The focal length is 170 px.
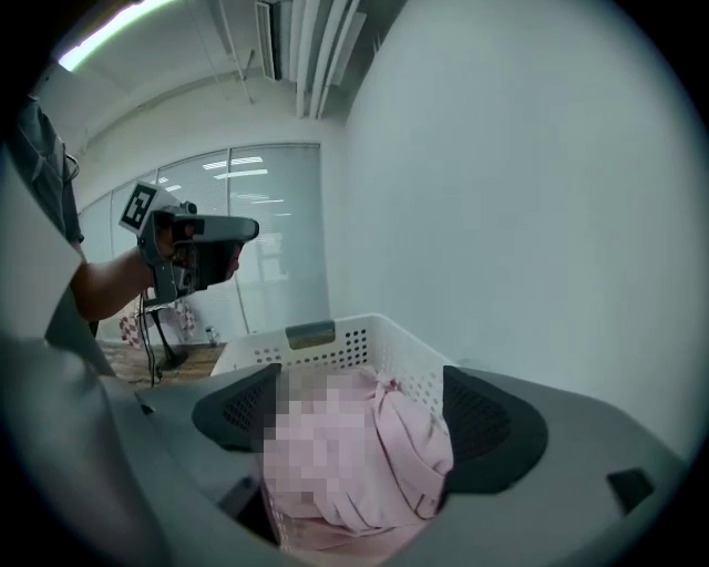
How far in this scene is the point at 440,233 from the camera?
56.8 cm

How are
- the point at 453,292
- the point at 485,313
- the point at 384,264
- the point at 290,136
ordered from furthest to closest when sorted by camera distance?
the point at 290,136 → the point at 384,264 → the point at 453,292 → the point at 485,313

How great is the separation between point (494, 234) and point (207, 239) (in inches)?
23.15

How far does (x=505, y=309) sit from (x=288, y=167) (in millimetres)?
2188

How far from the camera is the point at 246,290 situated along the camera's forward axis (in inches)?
69.94

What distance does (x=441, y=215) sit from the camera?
1.801 feet

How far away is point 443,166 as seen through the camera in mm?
486

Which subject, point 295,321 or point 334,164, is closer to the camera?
point 334,164

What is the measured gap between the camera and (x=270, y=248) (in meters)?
1.756

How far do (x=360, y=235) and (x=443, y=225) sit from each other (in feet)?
2.955

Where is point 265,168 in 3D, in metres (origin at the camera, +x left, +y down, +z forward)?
(1.025, -1.286, 1.526)

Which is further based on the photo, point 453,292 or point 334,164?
point 334,164

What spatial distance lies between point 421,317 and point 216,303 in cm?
225.1

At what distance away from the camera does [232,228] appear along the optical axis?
0.164 m

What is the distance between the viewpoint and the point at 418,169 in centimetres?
61.8

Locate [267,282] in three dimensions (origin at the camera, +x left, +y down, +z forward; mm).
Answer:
(1047, -3, 1830)

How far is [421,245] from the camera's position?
0.688 m

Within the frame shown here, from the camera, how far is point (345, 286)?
2.016 m

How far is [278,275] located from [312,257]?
45.5 cm

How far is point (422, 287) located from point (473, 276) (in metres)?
0.271

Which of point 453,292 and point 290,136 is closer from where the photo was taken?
point 453,292

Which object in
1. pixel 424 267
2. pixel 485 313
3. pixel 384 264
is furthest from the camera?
pixel 384 264

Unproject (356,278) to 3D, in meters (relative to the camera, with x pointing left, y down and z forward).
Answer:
(0.005, -0.045, 1.599)
